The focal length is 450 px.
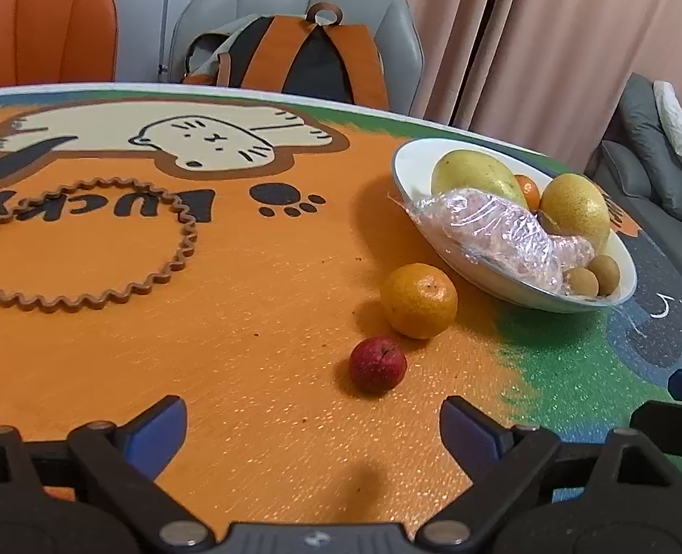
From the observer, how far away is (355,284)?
0.26 metres

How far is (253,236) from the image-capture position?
27.1 cm

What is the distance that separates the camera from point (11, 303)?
7.26 inches

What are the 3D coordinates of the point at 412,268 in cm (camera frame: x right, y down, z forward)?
(3.6, -0.4, 22.7)

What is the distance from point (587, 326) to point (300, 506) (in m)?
0.24

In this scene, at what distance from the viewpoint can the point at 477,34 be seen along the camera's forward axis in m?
1.45

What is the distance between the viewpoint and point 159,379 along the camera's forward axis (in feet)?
0.59

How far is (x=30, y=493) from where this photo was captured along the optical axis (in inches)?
2.22

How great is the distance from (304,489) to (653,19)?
232.9cm

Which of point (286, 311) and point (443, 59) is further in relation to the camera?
point (443, 59)

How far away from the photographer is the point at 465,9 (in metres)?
1.36

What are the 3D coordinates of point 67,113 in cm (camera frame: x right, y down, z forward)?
(-26.4, -16.3, 35.9)

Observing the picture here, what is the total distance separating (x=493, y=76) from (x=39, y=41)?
1.50 metres

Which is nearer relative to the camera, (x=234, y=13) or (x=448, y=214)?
(x=448, y=214)

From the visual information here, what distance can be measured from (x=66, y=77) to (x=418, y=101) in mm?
1215

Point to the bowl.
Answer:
[616,255]

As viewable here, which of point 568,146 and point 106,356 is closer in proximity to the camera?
point 106,356

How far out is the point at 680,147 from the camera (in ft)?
5.14
